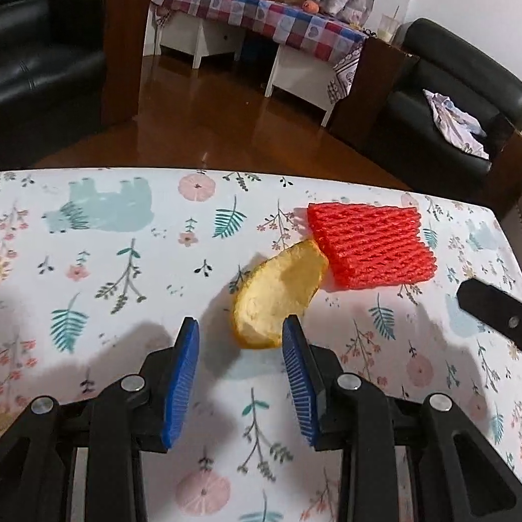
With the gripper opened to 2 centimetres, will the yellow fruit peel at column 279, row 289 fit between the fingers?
no
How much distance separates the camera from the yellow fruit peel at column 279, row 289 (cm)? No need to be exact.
approx. 16 centimetres
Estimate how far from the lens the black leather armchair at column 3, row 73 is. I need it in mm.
approx. 602 millimetres
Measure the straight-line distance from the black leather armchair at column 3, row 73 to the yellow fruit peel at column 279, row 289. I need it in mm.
approx. 1015 millimetres
